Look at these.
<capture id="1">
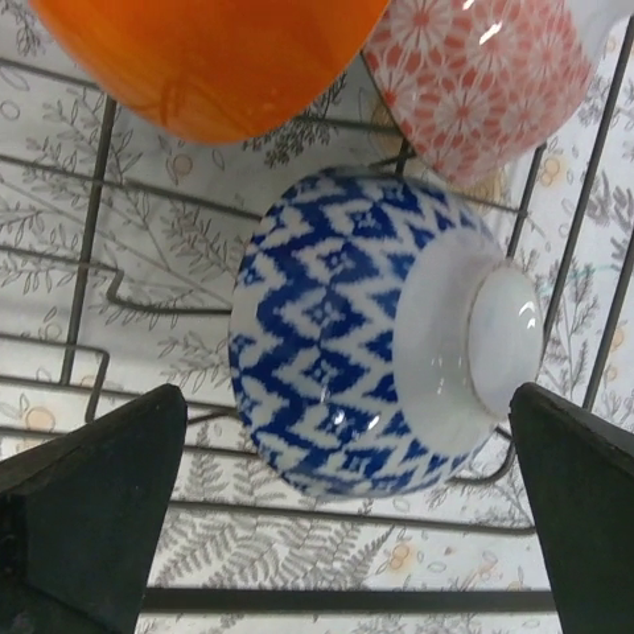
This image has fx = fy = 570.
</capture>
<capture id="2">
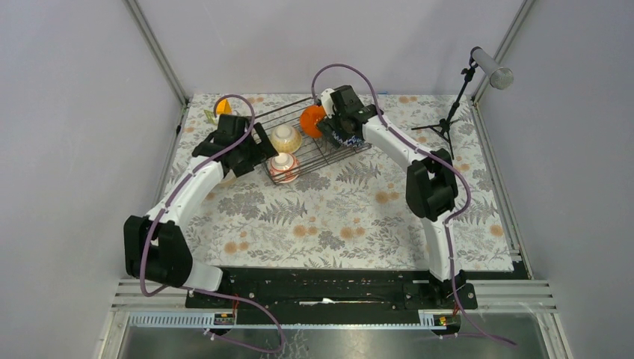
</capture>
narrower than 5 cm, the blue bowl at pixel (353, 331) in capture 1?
No
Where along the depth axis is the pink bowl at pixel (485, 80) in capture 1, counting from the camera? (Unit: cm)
About 14.5 cm
